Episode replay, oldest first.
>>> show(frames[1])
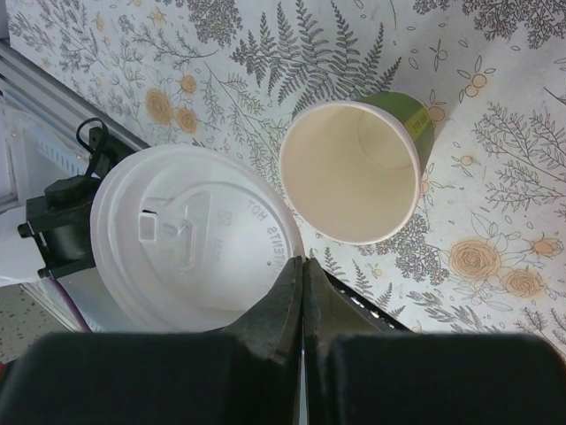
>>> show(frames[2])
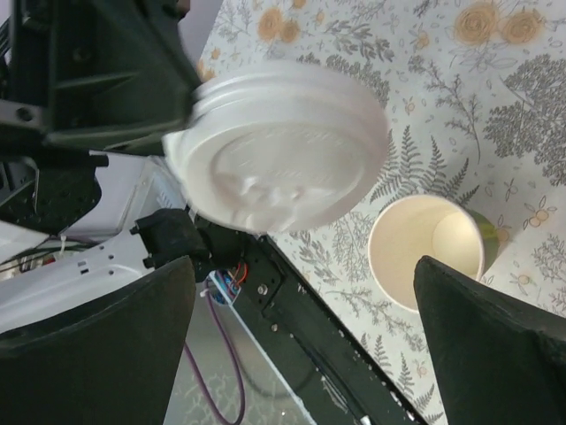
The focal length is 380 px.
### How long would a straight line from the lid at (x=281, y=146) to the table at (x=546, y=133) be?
Roughly 291 millimetres

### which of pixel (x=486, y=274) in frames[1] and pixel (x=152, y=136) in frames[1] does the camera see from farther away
Pixel (x=152, y=136) in frames[1]

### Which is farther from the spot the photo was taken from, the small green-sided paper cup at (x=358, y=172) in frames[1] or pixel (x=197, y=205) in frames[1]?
The small green-sided paper cup at (x=358, y=172) in frames[1]

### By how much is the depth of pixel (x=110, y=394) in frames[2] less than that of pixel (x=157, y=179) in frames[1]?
75 millimetres

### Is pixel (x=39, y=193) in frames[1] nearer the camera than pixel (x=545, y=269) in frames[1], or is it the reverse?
Pixel (x=545, y=269) in frames[1]

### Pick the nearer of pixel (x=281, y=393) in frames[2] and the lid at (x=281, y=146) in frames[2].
The lid at (x=281, y=146) in frames[2]

